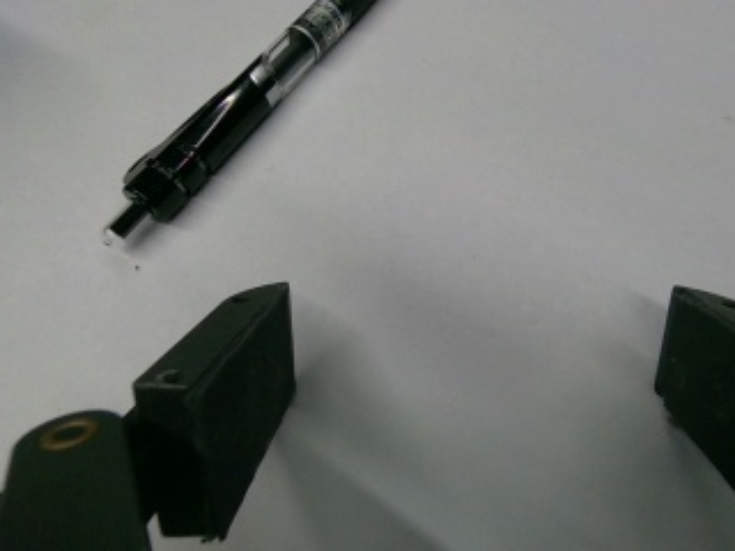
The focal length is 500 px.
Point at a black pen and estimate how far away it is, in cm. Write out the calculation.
Pixel: (171, 171)
Opposite edges: (213, 96), (249, 132)
Size in pixels = sqrt((249 - 213)^2 + (132 - 96)^2) = 51 px
True size ≈ 1.3 cm
Distance = focal length * true size / size in pixels = 500 * 1.3 / 51 = 12.7 cm
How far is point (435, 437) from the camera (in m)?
0.098
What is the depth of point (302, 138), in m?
0.137
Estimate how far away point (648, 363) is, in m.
0.105
